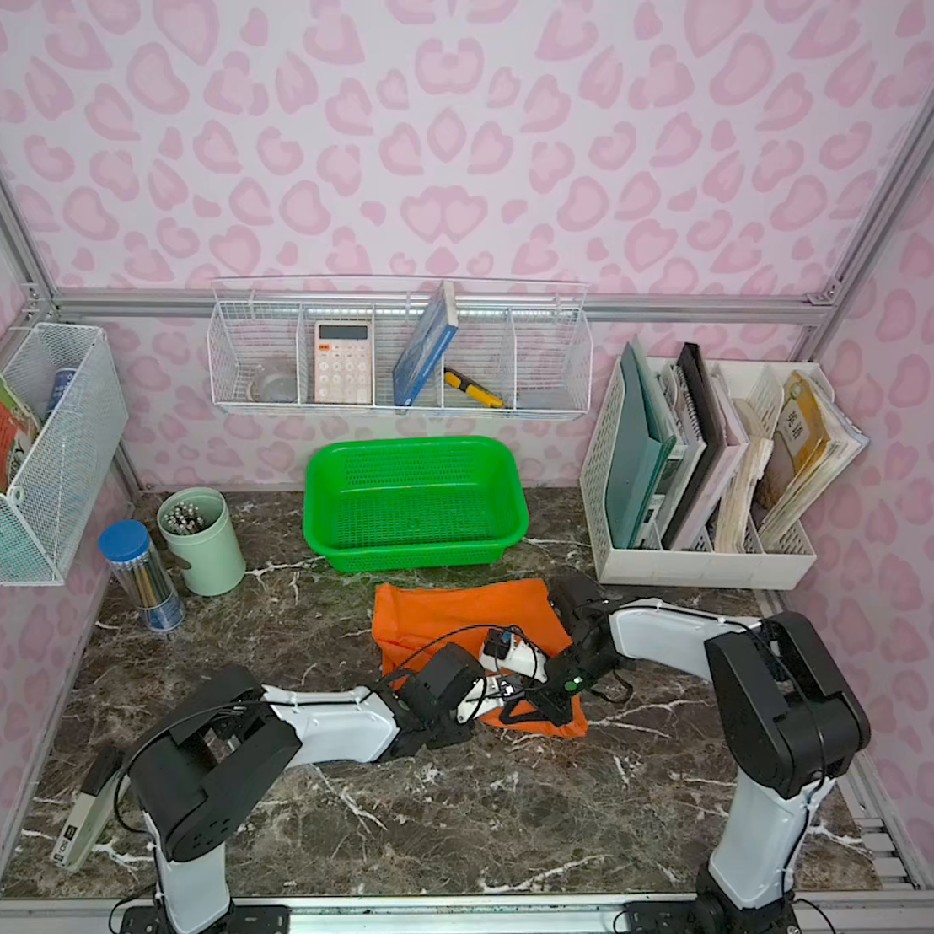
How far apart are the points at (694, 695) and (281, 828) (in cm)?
63.0
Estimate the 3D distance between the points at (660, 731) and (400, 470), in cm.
63.3
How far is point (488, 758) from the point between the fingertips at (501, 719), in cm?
5.7
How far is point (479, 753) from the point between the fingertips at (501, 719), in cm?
5.7
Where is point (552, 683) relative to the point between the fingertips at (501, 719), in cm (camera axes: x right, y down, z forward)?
5.5, -6.9, -7.3
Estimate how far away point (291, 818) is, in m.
0.84
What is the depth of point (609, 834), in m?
0.83
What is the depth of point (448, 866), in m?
0.81
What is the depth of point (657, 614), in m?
0.68
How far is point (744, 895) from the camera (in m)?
0.63
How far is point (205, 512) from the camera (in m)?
0.98
